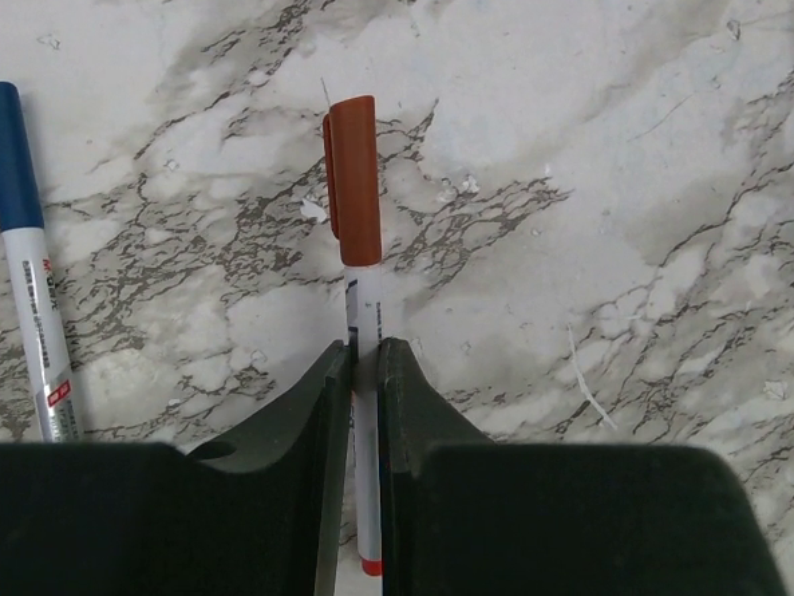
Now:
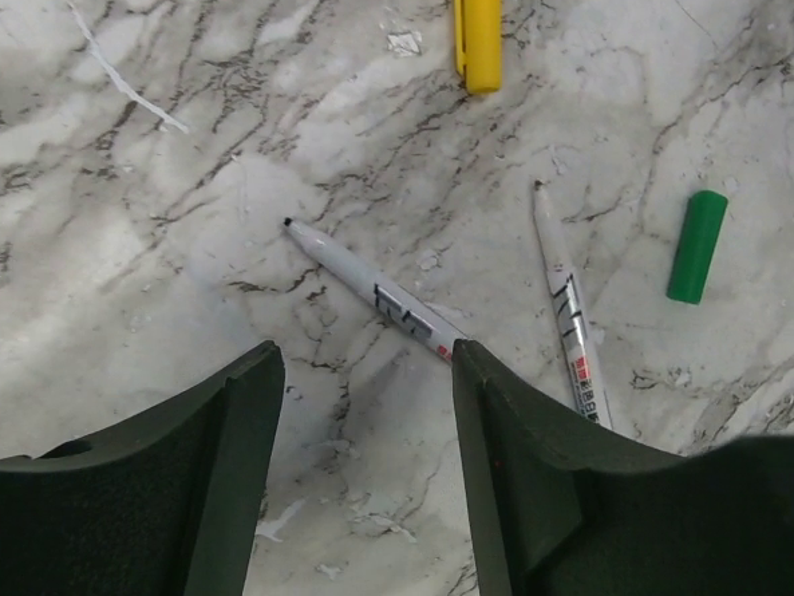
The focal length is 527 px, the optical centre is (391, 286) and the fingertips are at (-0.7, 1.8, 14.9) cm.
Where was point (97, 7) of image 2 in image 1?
[584, 331]
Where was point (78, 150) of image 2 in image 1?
[544, 430]
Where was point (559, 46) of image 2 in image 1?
out of view
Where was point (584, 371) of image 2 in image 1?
out of view
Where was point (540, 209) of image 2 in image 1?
out of view
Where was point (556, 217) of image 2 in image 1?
out of view
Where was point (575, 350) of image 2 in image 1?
out of view
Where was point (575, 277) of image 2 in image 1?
out of view
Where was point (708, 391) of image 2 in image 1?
out of view
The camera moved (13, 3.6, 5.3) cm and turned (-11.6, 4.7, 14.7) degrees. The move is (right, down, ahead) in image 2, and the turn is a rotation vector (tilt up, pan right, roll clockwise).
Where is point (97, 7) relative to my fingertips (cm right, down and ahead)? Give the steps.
Match in image 1: (584, 331)
Lens distortion: small
Corrected for the turn = (584, 331) rotated by (11.6, -4.7, -14.7) degrees = (530, 181)
Disparity in x = 530 − 97 = 433 px
Pixels from centre = 530 − 391 = 139 px
Depth = (focal length × move right − pixels from centre × move ahead) / disparity = (527 × 13 − 139 × 5.3) / 433 = (6851 − 736.7) / 433 = 6114.3 / 433 = 14.1 cm
Right of the camera ≈ -8.0 cm
Down from the camera ≈ -7.6 cm
Offset = (right, down, depth) − fingertips = (-8.0, -7.6, 14.1) − (-0.7, 1.8, 14.9) = (-7.3, -9.4, -0.8) cm
Between the fingers? no
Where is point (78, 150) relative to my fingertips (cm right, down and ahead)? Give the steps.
Match in image 1: (544, 430)
Lens distortion: small
Corrected for the turn = (544, 430) rotated by (11.6, -4.7, -14.7) degrees = (512, 284)
Disparity in x = 512 − 78 = 434 px
Pixels from centre = 512 − 391 = 121 px
Depth = (focal length × move right − pixels from centre × move ahead) / disparity = (527 × 13 − 121 × 5.3) / 434 = (6851 − 641.3) / 434 = 6209.7 / 434 = 14.3 cm
Right of the camera = (x − centre x) × depth / focal length = (78 − 391) × 14.3 / 527 = -8.5 cm
Down from the camera = (y − centre y) × depth / focal length = (150 − 286) × 14.3 / 527 = -3.7 cm
Offset = (right, down, depth) − fingertips = (-8.5, -3.7, 14.3) − (-0.7, 1.8, 14.9) = (-7.8, -5.5, -0.6) cm
Between the fingers? no
